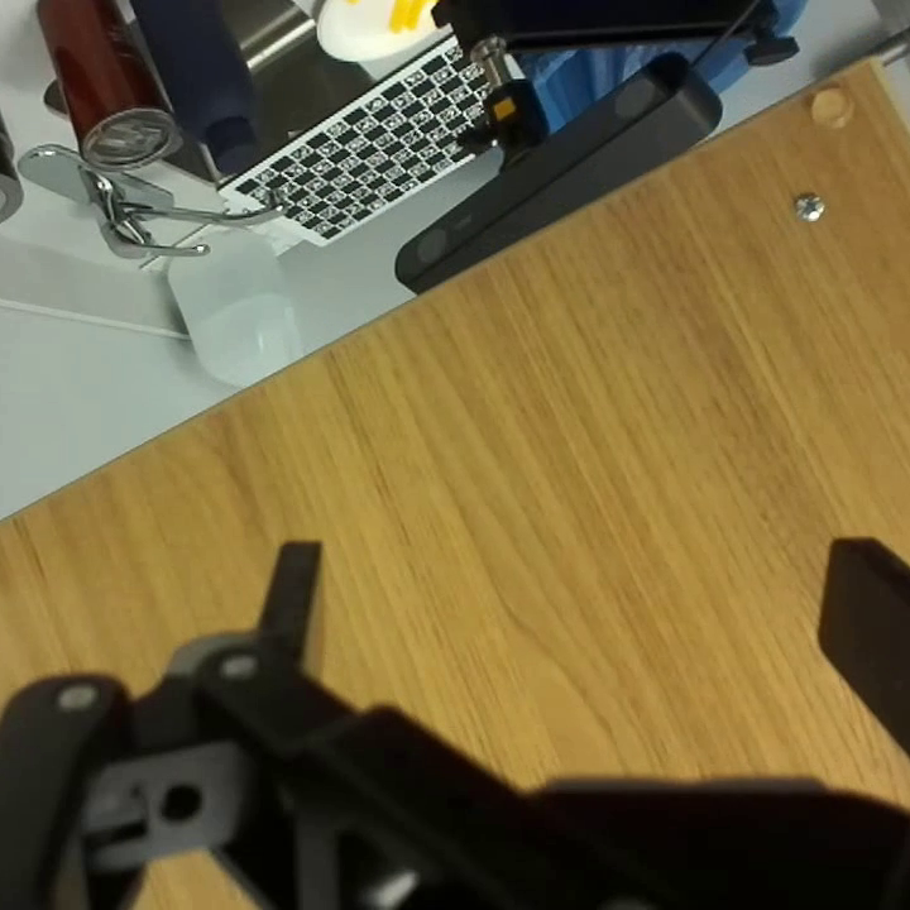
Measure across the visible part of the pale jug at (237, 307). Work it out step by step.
Physical size ≈ 16.9 cm
Edges: (187, 328), (291, 286)
Size in the image = √((291 - 187)² + (328 - 286)²) = 112 px
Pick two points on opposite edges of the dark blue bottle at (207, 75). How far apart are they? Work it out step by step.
Physical size ≈ 8.8 cm
Edges: (167, 93), (245, 60)
Size in the image = √((245 - 167)² + (93 - 60)²) = 85 px
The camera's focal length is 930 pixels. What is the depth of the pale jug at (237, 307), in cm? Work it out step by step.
Depth = focal length · physical size / size in the image = 930 · 16.9 / 112 = 140.3 cm
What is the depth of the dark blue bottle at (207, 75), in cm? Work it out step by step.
Depth = focal length · physical size / size in the image = 930 · 8.8 / 85 = 96.3 cm
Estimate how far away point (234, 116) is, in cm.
97.4
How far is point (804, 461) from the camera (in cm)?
28.8
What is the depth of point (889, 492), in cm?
27.8
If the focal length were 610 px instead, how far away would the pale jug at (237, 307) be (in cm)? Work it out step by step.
Depth = focal length · physical size / size in the image = 610 · 16.9 / 112 = 92.0 cm
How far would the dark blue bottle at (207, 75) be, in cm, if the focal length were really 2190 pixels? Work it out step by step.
Depth = focal length · physical size / size in the image = 2190 · 8.8 / 85 = 226.7 cm
